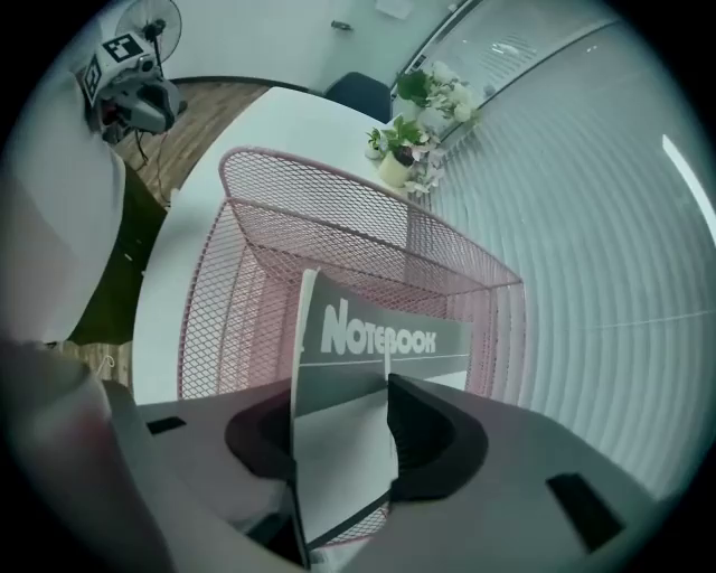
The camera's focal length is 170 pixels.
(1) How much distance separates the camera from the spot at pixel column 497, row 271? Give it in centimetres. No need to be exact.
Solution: I'd estimate 16 centimetres.
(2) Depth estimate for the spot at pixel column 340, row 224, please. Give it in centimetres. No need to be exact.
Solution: Approximately 12 centimetres.
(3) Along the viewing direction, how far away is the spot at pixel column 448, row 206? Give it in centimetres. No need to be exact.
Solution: 37 centimetres or so.
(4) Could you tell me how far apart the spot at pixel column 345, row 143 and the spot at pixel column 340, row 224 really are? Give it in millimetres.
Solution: Somewhere around 526 millimetres.
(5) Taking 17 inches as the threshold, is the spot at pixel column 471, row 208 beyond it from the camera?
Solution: no
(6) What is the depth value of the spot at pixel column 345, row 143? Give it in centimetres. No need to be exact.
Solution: It's about 45 centimetres away.
